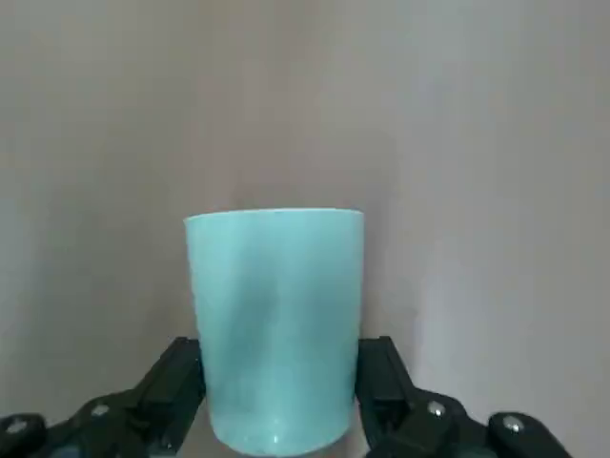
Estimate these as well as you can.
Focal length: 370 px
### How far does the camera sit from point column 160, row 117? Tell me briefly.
250 millimeters.

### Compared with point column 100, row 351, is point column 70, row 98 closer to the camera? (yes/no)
No

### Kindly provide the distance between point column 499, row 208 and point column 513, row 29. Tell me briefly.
About 121 millimeters.

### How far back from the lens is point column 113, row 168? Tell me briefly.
Roughly 246 millimeters from the viewpoint.

